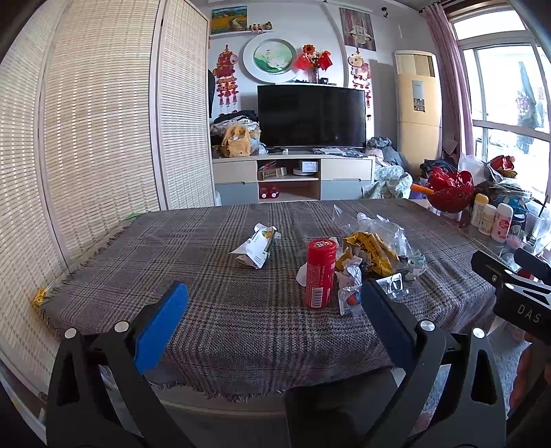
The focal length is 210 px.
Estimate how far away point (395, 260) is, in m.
0.283
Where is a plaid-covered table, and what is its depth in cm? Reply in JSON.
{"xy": [220, 310], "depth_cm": 25.7}
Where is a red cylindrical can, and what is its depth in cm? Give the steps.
Location: (320, 273)
Edge pixels: (305, 272), (334, 275)
Apparent span = √((334 − 305)² + (275 − 272)²) = 29 px
Actual span ≈ 3.5 cm
Distance from the camera = focal length × actual span ÷ apparent span = 210 × 3.5 ÷ 29 = 25.3 cm
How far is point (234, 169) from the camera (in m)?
1.601
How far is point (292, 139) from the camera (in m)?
1.873
